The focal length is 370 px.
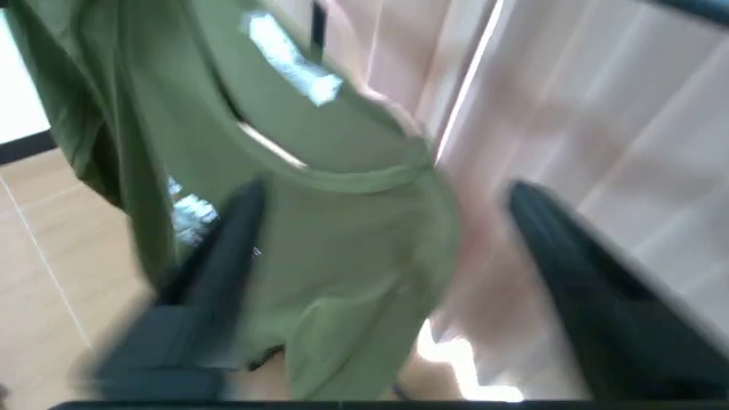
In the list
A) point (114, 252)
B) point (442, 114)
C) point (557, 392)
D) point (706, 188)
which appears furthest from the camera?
point (114, 252)

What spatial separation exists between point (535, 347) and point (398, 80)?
24.77 inches

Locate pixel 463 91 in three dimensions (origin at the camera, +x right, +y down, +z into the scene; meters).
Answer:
(0.154, -0.171, 0.559)

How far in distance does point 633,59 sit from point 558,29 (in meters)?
0.09

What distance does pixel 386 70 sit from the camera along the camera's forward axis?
617 mm

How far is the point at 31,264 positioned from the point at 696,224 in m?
1.57

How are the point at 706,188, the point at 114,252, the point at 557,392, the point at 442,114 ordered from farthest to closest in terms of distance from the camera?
the point at 114,252 → the point at 557,392 → the point at 442,114 → the point at 706,188

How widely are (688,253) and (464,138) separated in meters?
0.34

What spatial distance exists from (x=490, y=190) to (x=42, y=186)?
148.5 cm

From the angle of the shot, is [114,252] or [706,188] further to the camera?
[114,252]

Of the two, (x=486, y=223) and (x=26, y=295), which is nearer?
(x=486, y=223)

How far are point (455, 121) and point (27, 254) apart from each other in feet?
4.32

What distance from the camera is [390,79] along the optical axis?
2.045ft

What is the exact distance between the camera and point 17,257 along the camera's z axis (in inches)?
43.56

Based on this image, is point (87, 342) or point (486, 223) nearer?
point (486, 223)

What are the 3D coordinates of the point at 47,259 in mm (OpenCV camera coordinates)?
(-961, 166, 1113)

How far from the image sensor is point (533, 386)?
86.3 cm

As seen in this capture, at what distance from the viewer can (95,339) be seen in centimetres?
99.6

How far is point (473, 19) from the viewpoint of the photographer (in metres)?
0.49

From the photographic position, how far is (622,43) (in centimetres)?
40.3

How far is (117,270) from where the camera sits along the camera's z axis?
3.669 feet

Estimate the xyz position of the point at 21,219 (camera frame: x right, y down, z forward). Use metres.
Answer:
(-1.112, 0.047, 1.188)

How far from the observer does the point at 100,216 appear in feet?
4.01
